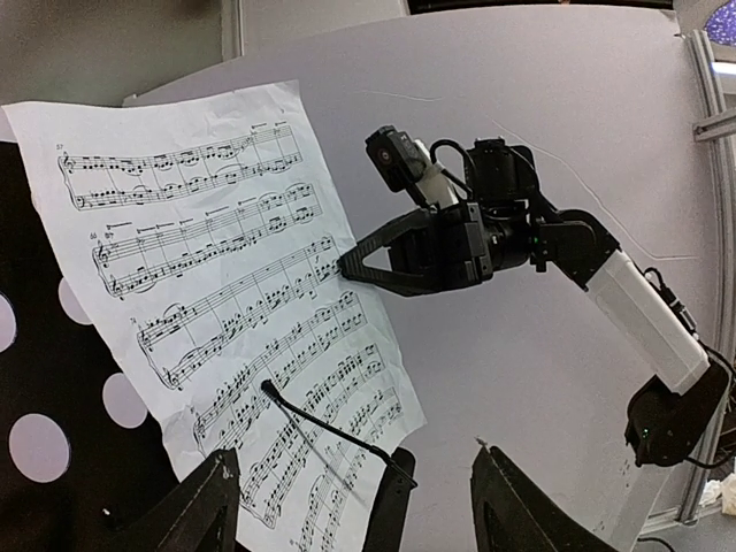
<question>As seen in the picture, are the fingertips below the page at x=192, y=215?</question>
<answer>yes</answer>
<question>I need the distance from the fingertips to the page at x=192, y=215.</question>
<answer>roughly 147 millimeters</answer>
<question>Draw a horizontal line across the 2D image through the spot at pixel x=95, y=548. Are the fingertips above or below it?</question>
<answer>above</answer>
